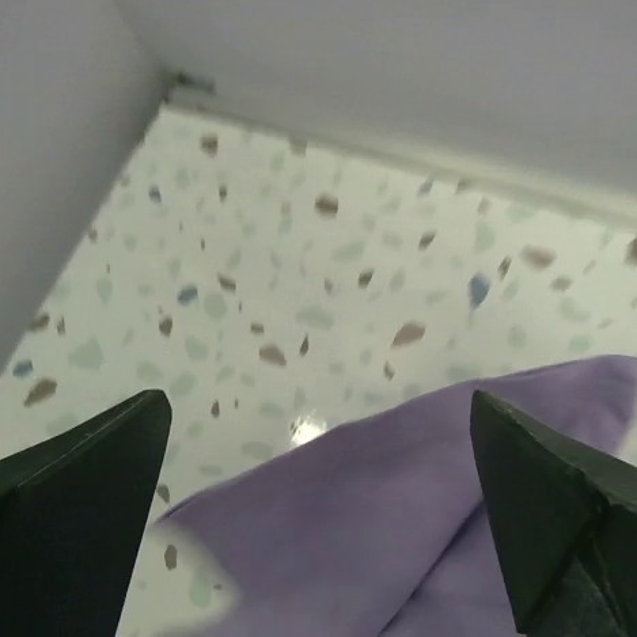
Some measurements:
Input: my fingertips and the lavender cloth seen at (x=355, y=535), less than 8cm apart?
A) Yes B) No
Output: B)
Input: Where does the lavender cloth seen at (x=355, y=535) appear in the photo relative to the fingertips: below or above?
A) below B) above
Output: A)
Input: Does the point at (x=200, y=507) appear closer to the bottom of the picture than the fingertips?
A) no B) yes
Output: B)
